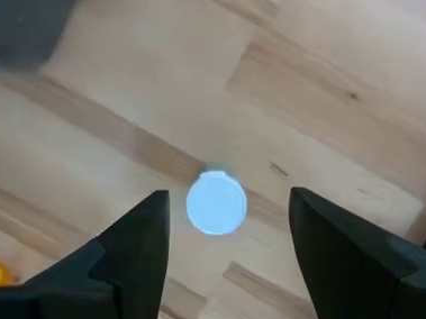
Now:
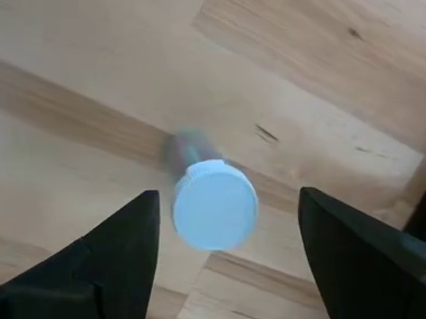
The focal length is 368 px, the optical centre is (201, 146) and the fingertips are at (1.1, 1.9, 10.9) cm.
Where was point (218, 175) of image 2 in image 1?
[220, 178]
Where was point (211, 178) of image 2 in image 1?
[213, 182]
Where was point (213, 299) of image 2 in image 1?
[228, 306]
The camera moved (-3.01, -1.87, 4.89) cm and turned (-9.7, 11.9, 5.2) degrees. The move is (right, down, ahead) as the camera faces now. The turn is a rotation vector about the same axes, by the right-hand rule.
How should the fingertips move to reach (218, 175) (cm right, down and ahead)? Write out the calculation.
In image 1: (220, 178)
Lens distortion: small
Corrected for the turn = (220, 178) rotated by (9.7, -11.9, -5.2) degrees = (143, 117)
Parallax in x = 143 - 218 = -75 px
Pixels from centre = 143 - 201 = -58 px
Depth = (focal length × move right - pixels from centre × move ahead) / parallax = (368 × (-3.01) - (-58) × 4.89) / (-75) = (-1107.68 - (-283.62)) / (-75) = -824.06 / (-75) = 11.0 cm
Right of the camera = (x - centre x) × depth / focal length = (218 - 201) × 11.0 / 368 = 0.5 cm
Down from the camera = (y - centre y) × depth / focal length = (175 - 146) × 11.0 / 368 = 0.9 cm
Offset = (right, down, depth) - fingertips = (0.5, 0.9, 11.0) - (1.1, 1.9, 10.9) = (-0.6, -1.0, 0.1) cm
Between the fingers? yes
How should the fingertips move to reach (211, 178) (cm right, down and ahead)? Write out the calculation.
In image 1: (213, 182)
Lens distortion: small
Corrected for the turn = (213, 182) rotated by (9.7, -11.9, -5.2) degrees = (136, 122)
Parallax in x = 136 - 211 = -75 px
Pixels from centre = 136 - 201 = -65 px
Depth = (focal length × move right - pixels from centre × move ahead) / parallax = (368 × (-3.01) - (-65) × 4.89) / (-75) = (-1107.68 - (-317.85)) / (-75) = -789.83 / (-75) = 10.5 cm
Right of the camera = (x - centre x) × depth / focal length = (211 - 201) × 10.5 / 368 = 0.3 cm
Down from the camera = (y - centre y) × depth / focal length = (178 - 146) × 10.5 / 368 = 0.9 cm
Offset = (right, down, depth) - fingertips = (0.3, 0.9, 10.5) - (1.1, 1.9, 10.9) = (-0.8, -1.0, -0.4) cm
Between the fingers? yes
